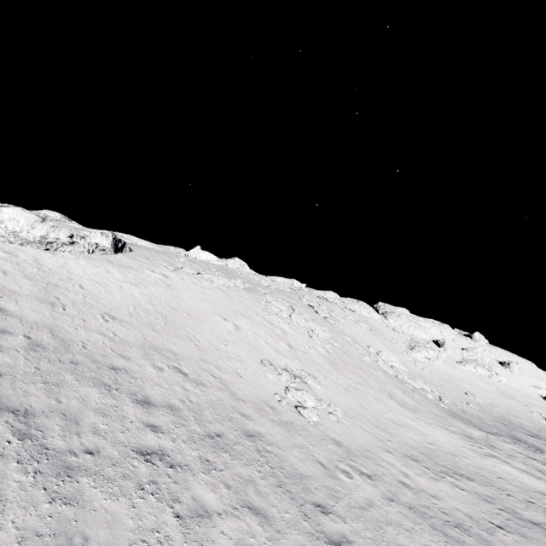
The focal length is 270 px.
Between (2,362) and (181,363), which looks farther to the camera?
(181,363)

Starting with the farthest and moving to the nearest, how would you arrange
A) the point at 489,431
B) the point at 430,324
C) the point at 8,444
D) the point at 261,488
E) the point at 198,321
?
the point at 430,324
the point at 489,431
the point at 198,321
the point at 261,488
the point at 8,444

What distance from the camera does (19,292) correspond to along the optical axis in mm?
13164

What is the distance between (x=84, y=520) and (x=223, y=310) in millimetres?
17526

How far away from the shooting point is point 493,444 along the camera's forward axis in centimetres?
2256

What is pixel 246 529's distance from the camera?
6801mm

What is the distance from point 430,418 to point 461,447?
3.16m

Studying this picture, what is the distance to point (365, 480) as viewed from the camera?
1094cm

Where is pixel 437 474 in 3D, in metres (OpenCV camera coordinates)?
(8.41, 10.33, 13.98)

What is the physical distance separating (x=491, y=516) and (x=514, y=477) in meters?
7.84

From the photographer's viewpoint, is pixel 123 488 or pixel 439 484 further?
pixel 439 484

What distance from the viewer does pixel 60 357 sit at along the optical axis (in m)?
9.90

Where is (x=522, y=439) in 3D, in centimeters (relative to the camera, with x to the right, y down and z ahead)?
(2581, 1725, 2823)

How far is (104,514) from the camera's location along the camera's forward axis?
5.64 m

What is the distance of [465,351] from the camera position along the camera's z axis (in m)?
64.2

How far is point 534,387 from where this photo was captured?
5794cm

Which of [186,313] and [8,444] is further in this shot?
[186,313]

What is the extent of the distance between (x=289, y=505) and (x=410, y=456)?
392 inches

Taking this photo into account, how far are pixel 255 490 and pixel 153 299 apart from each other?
1449 centimetres

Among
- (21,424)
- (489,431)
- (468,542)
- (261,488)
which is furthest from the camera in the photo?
(489,431)

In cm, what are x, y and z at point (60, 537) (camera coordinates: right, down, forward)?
(-384, 478, 492)

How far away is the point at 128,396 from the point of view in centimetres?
959

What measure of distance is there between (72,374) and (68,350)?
1.59 meters
